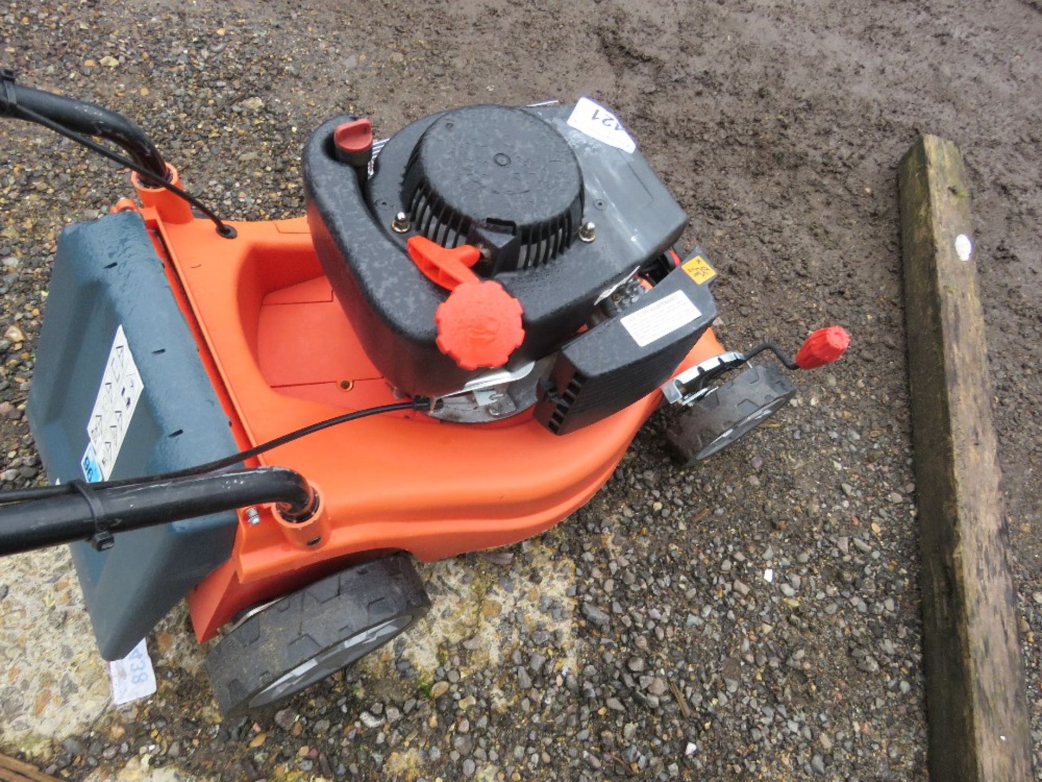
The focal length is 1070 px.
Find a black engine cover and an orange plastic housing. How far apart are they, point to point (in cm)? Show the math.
Black engine cover: pixel (489, 212), depth ≈ 81.7 cm
Orange plastic housing: pixel (363, 458), depth ≈ 94.5 cm
Gap in the image plane ≈ 22.6 cm
Depth gap = 94.5 − 81.7 = 12.8 cm
Straight-line distance = √(gap in the image plane² + depth gap²) = √(22.6² + 12.8²) = 26.0 cm
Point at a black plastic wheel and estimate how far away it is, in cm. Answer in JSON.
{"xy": [315, 633], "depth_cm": 92.4}
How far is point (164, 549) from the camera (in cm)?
85.2
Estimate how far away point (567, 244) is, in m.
0.86
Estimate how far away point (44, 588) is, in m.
1.10
